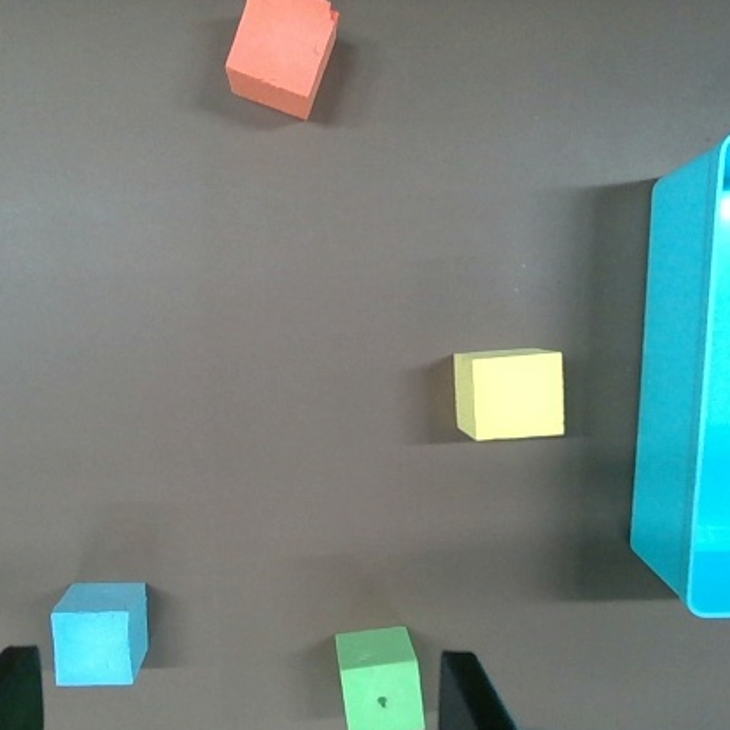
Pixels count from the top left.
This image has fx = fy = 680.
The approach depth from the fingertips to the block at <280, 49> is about 12.7 inches.
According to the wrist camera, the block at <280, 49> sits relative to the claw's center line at 10.7 inches up.
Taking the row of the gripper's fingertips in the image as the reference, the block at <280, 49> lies above it.
